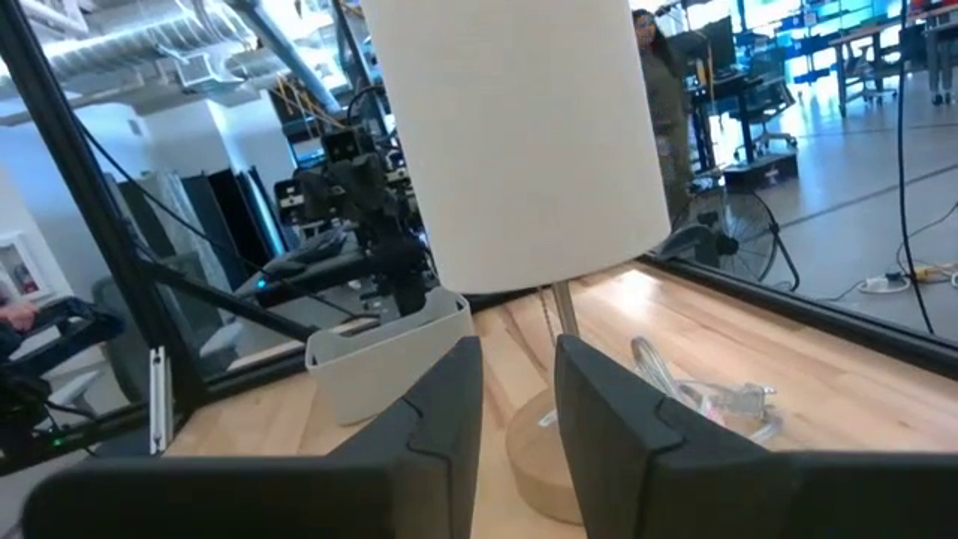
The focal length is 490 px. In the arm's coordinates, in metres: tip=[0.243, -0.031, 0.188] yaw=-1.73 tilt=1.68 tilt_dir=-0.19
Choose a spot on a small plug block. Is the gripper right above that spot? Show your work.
Small plug block: at (746, 402)
Going straight down, the gripper lands: below the picture
Offset right in the picture ≈ 0.148 m
Offset up in the picture ≈ 0.226 m
Picture right, in the arm's axes = (cos(yaw), sin(yaw)) = (cos(-1.73), sin(-1.73)) = (-0.159, -0.987)
Picture up, in the arm's axes = (-sin(yaw), cos(yaw)) = (0.987, -0.159)
Move = offset right × picture right + offset up × picture up = 0.148 × (-0.159, -0.987) + 0.226 × (0.987, -0.159) = (0.200, -0.182) m
New position = tip + move = (0.243, -0.031) + (0.200, -0.182) = (0.443, -0.213) m
Length of the move = √(0.200² + (-0.182)²) = 0.270 m
Lined up (within 0.02 m)? 0.270 ≥ 0.02, so no
